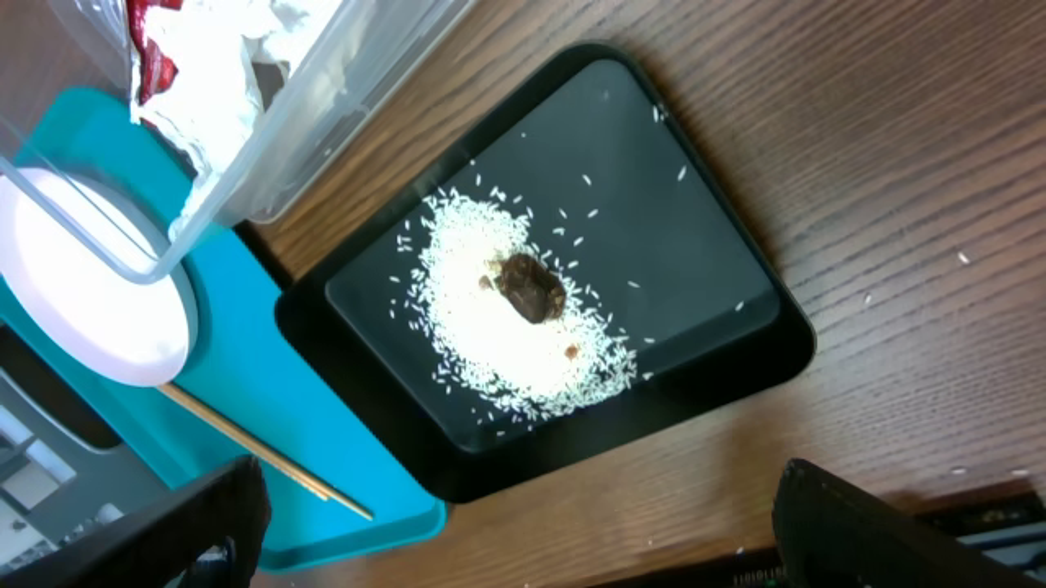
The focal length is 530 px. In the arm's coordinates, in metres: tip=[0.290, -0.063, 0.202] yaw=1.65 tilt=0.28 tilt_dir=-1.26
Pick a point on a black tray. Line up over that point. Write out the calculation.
Black tray: pixel (579, 128)
Going straight down, the gripper lands at: (630, 177)
Error right in the image ~ -0.027 m
Error up in the image ~ 0.022 m
Image right, in the arm's axes = (cos(yaw), sin(yaw)) = (cos(1.65), sin(1.65)) = (-0.079, 0.997)
Image up, in the arm's axes = (-sin(yaw), cos(yaw)) = (-0.997, -0.079)
Move = error right * image right + error up * image up = -0.027 * (-0.079, 0.997) + 0.022 * (-0.997, -0.079) = (-0.020, -0.029) m
Target = tip + move = (0.290, -0.063) + (-0.020, -0.029) = (0.270, -0.092) m
Distance to move = sqrt((-0.020)**2 + (-0.029)**2) = 0.035 m
Lined up to begin with (within 0.02 m)? 0.035 >= 0.02, so no
